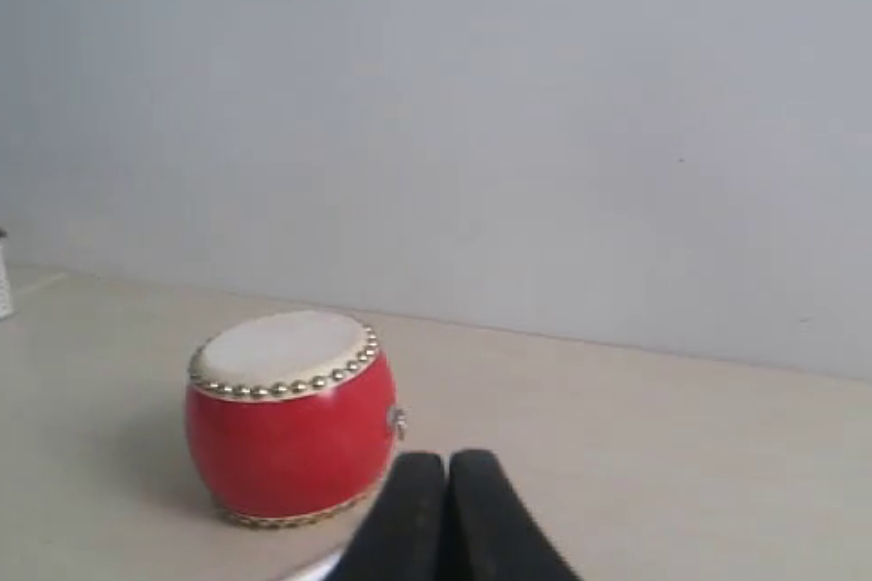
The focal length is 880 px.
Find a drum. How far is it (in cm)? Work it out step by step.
Location: (293, 421)
Edges: (189, 447), (395, 388)
Size in the image = √((395 − 189)² + (447 − 388)²) = 214 px
Actual size ≈ 13.5 cm
Distance from the camera = focal length × actual size / size in the image = 880 × 13.5 / 214 = 55.5 cm
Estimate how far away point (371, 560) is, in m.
0.088
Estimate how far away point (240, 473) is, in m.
0.548
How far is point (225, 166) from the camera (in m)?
0.925
